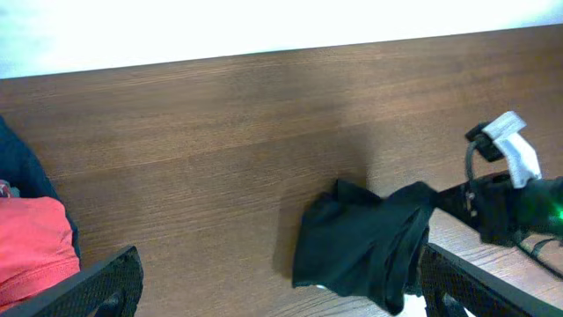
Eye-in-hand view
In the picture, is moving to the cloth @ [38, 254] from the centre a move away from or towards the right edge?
Away from
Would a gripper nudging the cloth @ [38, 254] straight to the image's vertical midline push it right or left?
Right
